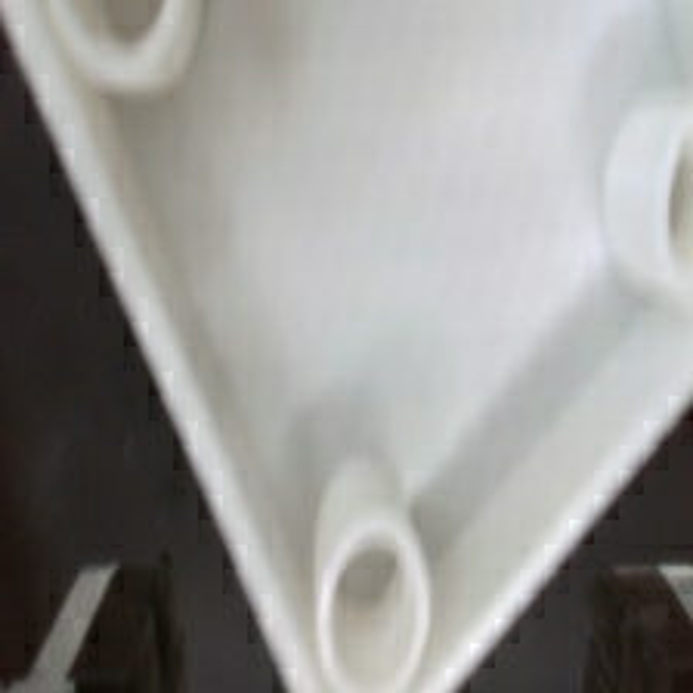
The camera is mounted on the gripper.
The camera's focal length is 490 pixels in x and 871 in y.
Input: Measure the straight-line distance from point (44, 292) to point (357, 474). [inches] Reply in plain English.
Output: About 3.9 in.
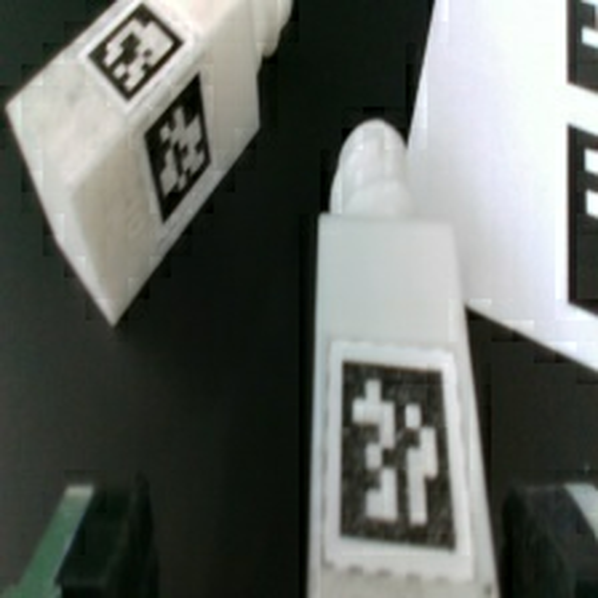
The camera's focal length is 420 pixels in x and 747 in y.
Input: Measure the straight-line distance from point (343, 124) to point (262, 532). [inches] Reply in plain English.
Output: About 3.6 in.
